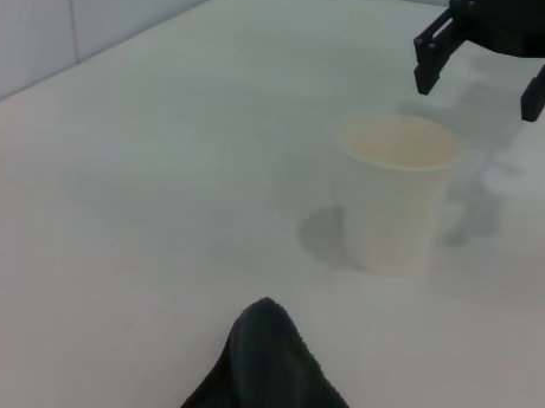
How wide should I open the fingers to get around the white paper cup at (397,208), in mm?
Approximately 62 mm.

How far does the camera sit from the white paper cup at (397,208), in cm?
Estimated at 41.7 cm.

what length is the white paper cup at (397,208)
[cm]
I'd put the white paper cup at (397,208) at 9.7 cm.

